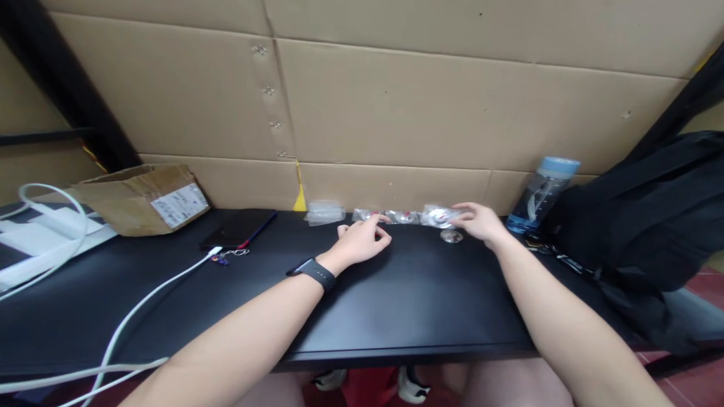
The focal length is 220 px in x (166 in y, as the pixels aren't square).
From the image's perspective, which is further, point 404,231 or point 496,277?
point 404,231

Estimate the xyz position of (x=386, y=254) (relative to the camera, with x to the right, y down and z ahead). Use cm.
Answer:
(5.1, 13.6, 44.3)

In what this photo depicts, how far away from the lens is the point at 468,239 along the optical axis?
48.8cm

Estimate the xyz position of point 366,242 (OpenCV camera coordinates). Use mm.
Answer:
(10, 88, 380)

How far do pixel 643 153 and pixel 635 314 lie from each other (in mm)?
438

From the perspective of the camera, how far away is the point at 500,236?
0.349m

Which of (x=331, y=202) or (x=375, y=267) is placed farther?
(x=331, y=202)

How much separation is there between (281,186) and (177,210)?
200 mm

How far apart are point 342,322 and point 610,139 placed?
74.1cm

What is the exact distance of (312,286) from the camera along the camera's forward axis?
30.0 cm

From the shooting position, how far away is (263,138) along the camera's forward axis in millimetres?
489

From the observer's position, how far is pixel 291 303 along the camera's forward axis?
26.9 cm

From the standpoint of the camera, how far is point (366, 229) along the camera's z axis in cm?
39.8

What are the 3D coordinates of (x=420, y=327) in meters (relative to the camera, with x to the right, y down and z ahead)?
(0.084, 0.238, 0.307)

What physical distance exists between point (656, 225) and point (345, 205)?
2.022 feet

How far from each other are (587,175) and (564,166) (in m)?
0.184

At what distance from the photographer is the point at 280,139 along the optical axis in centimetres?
49.2

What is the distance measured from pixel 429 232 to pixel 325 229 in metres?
0.246

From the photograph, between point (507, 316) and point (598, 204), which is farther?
point (598, 204)

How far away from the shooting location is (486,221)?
0.384 m

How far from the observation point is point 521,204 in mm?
493
